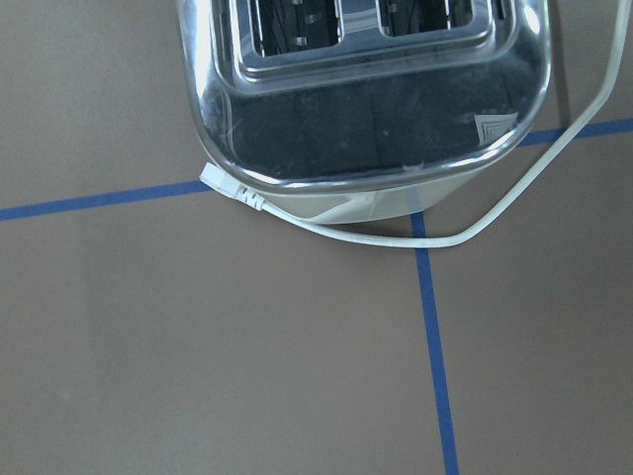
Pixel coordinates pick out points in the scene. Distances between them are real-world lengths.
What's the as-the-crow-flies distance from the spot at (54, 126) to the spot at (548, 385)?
It comes to 46cm.
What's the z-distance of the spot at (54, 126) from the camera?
I'd estimate 40cm.
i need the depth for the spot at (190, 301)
38cm or so.
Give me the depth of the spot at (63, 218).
Depth: 39cm.
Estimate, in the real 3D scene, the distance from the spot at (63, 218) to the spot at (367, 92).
Estimated: 32cm.
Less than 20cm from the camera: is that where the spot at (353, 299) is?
No.
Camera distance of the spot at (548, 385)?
Maybe 35cm.
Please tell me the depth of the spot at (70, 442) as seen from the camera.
It's 38cm away.
